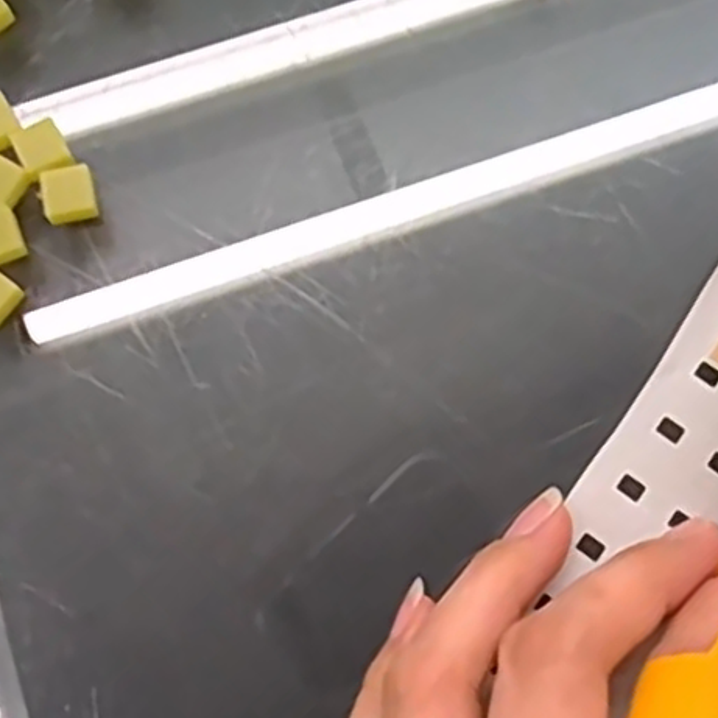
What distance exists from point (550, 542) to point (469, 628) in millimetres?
24

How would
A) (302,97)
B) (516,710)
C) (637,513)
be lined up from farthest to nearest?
(302,97) → (637,513) → (516,710)

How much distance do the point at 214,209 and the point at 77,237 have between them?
0.155 meters

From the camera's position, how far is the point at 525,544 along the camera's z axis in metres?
0.171

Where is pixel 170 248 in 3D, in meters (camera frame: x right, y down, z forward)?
(-0.206, -0.121, 1.029)

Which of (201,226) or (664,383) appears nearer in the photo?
(664,383)

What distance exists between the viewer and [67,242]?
3.132 ft

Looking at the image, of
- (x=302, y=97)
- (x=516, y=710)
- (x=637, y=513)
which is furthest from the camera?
(x=302, y=97)

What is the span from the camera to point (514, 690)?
0.150m

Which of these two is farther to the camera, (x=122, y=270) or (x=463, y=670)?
(x=122, y=270)

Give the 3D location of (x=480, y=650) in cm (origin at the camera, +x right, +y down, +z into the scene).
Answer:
(2.1, 4.9, 15.9)

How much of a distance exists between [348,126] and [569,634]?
92.1 centimetres

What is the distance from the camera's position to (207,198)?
1.031m

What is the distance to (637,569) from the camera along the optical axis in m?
0.165

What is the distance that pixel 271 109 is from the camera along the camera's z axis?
1.013m

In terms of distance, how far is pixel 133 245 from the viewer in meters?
1.017

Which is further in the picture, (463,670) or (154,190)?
(154,190)

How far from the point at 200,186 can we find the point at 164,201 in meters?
0.042

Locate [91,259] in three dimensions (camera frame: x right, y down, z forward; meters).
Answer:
(-0.275, -0.102, 0.964)

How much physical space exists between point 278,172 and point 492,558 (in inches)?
35.63

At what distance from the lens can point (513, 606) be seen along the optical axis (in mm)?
165

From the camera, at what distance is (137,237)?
1016mm

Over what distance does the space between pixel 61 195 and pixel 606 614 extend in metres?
0.135
